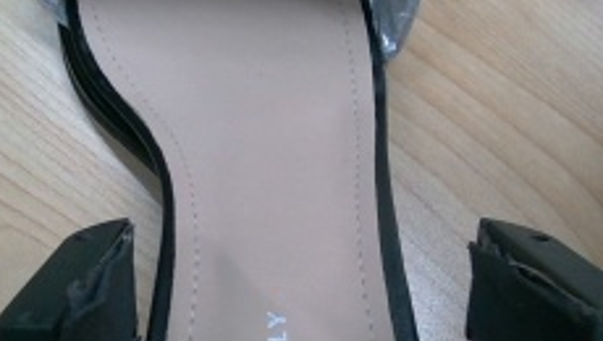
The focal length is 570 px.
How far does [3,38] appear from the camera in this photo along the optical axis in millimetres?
163

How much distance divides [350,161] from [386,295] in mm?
33

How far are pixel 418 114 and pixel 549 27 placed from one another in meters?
0.053

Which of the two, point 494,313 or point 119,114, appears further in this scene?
point 119,114

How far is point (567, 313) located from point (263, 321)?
56 millimetres

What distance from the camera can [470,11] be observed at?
0.184m

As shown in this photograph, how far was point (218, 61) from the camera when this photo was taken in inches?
5.82

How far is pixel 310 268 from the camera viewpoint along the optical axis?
0.386ft

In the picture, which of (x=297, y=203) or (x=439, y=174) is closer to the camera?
(x=297, y=203)

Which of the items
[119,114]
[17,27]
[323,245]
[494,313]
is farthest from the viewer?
[17,27]

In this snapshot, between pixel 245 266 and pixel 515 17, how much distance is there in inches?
4.81

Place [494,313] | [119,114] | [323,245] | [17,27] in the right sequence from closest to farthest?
[494,313], [323,245], [119,114], [17,27]

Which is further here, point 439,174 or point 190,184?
point 439,174

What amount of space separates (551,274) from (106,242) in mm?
63

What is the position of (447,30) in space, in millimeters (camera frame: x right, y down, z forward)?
(43, -42, 180)

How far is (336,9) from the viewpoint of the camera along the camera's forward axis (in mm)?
157

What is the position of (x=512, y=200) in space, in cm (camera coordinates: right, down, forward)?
(5.8, 0.9, 16.2)

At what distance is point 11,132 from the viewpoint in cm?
15.2

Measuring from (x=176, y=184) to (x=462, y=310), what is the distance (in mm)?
80

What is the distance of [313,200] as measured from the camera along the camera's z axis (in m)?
0.127

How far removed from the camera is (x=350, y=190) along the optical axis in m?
0.130

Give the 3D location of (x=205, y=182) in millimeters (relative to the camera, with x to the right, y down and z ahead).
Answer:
(-22, 3, 128)

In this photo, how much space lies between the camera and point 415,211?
15.8 cm
